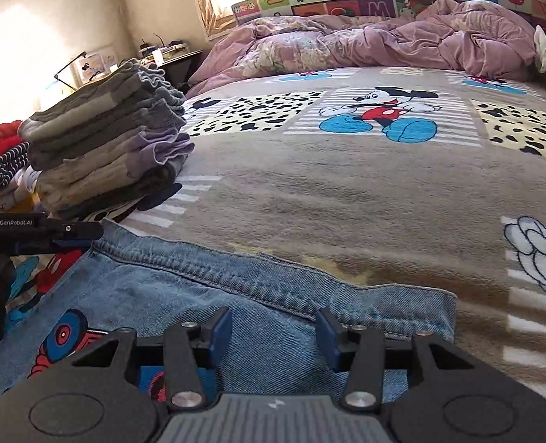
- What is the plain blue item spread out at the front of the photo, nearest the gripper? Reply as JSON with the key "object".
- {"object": "denim garment"}
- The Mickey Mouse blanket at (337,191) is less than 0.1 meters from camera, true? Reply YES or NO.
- NO
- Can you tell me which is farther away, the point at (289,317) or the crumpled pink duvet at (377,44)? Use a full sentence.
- Seen from the camera, of the point at (289,317) and the crumpled pink duvet at (377,44) the further one is the crumpled pink duvet at (377,44).
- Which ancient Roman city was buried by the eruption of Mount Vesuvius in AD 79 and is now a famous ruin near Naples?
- Pompeii
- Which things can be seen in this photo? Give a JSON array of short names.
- ["bed", "cartoon-print bed cover", "denim garment", "stack of folded clothes", "crumpled pink bedding", "black gripper"]
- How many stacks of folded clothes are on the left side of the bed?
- There is one stack of folded clothes.
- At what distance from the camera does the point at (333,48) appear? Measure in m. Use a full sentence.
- From the viewpoint of this photo, the point at (333,48) is 0.997 meters away.
